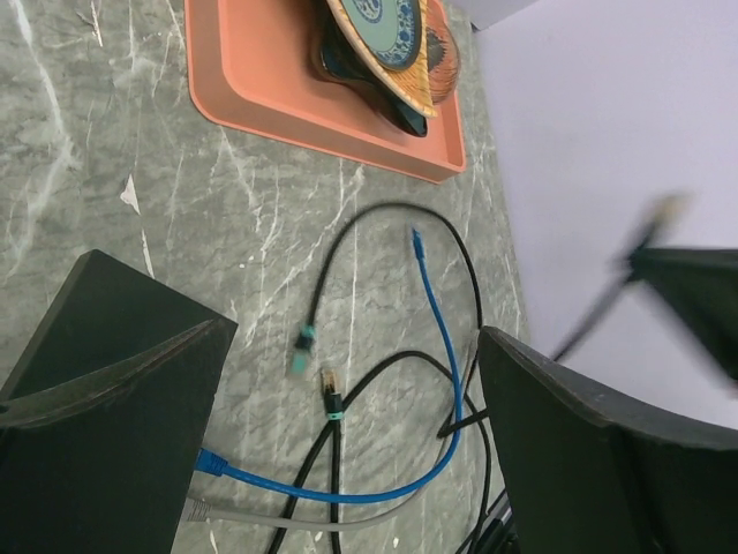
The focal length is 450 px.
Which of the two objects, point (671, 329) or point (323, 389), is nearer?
point (323, 389)

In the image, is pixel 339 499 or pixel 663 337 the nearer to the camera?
pixel 339 499

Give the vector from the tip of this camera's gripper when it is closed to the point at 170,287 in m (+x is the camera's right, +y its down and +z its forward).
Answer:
(-0.124, -0.012, 0.147)

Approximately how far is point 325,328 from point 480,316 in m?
0.297

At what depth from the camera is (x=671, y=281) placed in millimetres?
244

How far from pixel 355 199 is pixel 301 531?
299 mm

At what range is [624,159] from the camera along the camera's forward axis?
0.665 metres

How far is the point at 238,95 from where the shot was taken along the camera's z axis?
313 mm

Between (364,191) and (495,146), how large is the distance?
372mm

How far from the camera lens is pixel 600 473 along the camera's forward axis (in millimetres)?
70

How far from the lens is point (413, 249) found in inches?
20.49

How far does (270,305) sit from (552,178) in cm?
56.2

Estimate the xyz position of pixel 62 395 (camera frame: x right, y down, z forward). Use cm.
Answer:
(-5.7, 2.2, 8.4)

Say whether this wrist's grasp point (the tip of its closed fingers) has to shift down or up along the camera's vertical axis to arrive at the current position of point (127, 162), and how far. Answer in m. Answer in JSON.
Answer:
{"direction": "up", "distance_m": 0.093}

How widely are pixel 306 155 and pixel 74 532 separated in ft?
1.203

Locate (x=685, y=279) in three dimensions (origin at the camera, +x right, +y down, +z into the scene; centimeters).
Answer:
(17.1, 0.0, 24.1)

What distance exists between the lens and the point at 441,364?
0.530 m

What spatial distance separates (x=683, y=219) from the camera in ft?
2.082

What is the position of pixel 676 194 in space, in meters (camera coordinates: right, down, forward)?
(0.438, -0.121, 0.634)

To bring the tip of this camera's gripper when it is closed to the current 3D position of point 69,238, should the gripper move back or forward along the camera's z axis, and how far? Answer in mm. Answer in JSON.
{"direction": "forward", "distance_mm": 107}

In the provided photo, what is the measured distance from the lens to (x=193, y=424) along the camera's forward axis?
0.405 ft

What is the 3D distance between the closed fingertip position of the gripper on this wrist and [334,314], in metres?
0.262

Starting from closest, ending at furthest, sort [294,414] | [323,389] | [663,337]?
1. [294,414]
2. [323,389]
3. [663,337]

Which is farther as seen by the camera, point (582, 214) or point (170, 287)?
point (582, 214)

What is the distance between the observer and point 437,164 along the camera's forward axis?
514 millimetres

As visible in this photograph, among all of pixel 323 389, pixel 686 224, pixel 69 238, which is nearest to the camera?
pixel 69 238

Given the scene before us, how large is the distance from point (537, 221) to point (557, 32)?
0.952 ft
